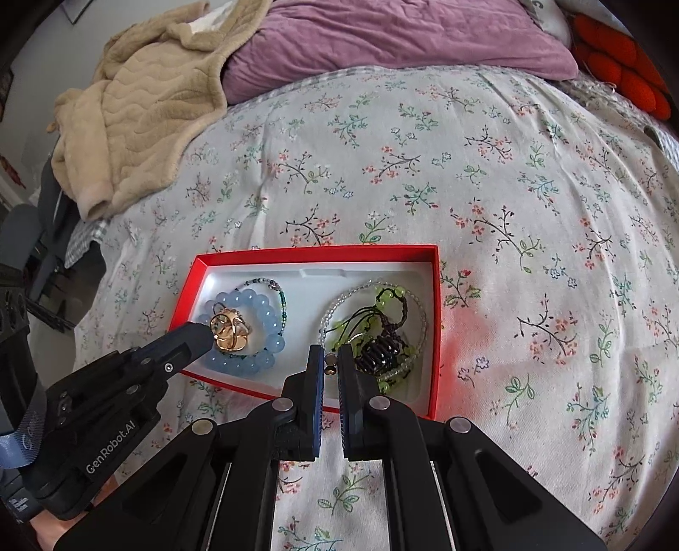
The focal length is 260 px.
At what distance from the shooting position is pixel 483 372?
5.47 inches

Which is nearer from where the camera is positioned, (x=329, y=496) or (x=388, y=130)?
(x=329, y=496)

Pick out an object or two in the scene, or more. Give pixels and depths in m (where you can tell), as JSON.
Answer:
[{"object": "small metal bead", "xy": [330, 360]}, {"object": "green-and-black cord bracelet", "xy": [382, 335]}, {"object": "beige blanket", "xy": [140, 119], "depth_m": 0.405}, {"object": "bedspread", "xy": [531, 212], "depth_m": 0.171}]

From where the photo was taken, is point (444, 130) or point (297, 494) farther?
point (444, 130)

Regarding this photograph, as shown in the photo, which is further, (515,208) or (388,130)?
(388,130)

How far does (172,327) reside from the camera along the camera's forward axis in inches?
6.50

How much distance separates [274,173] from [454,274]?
0.221 m

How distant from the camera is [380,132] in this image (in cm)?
24.9

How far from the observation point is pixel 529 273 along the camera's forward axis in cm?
15.6

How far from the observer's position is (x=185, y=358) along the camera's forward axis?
12.7cm

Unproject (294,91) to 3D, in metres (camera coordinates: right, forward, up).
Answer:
(-0.063, 0.340, 0.324)

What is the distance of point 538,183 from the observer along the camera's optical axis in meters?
0.177

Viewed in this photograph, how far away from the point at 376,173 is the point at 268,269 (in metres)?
0.149

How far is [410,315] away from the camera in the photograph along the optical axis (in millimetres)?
133

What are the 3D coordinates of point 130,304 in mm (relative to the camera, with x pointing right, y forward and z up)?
(-287, 290, -26)

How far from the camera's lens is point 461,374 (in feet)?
0.475

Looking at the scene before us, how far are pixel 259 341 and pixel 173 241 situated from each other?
0.234m

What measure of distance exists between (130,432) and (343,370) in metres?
0.104
